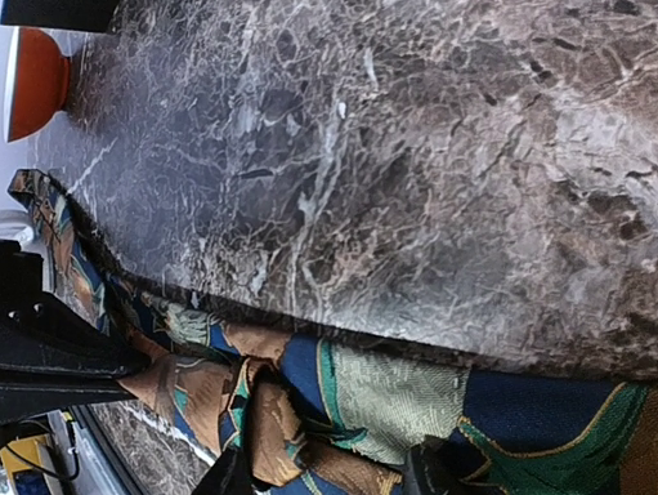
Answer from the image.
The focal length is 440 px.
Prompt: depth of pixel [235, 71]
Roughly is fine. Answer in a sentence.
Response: It's roughly 14 centimeters from the lens.

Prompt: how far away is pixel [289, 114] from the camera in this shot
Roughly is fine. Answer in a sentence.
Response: It's about 12 centimeters away.

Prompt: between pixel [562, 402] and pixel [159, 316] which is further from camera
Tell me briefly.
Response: Pixel [159, 316].

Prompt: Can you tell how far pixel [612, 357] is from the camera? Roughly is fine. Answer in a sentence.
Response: The depth is 7 centimeters.

